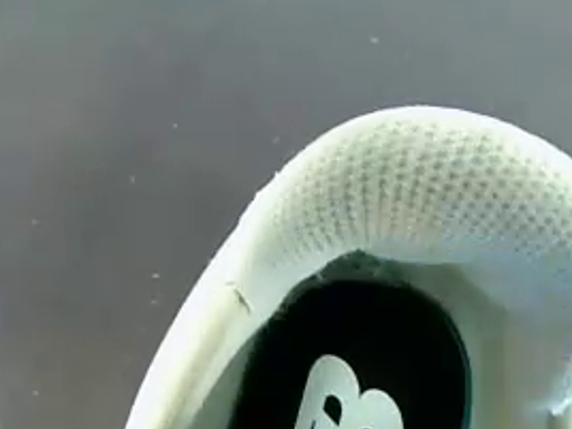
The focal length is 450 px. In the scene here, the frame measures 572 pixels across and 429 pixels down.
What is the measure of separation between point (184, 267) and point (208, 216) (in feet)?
0.065

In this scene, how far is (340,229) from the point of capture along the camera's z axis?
0.070 metres

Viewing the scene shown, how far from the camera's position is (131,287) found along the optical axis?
152mm

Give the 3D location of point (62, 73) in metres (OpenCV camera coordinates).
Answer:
(-0.107, -0.067, 0.185)

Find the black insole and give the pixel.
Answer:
(334, 374)

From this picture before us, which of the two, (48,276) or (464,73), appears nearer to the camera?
(48,276)

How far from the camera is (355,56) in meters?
0.185

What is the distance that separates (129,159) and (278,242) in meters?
0.117

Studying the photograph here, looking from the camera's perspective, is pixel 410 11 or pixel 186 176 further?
pixel 410 11

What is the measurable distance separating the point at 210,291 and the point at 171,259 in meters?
0.085

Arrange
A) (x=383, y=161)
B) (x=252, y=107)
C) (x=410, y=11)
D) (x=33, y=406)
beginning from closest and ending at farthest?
(x=383, y=161)
(x=33, y=406)
(x=252, y=107)
(x=410, y=11)

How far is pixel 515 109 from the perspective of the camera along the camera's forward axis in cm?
17.8

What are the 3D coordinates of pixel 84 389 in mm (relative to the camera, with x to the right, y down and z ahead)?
(-75, 57, 140)

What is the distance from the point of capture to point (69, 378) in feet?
0.464

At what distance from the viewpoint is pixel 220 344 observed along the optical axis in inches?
2.90

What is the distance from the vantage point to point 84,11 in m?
0.198

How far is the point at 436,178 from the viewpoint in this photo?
60mm

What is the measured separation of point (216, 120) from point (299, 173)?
0.114 metres
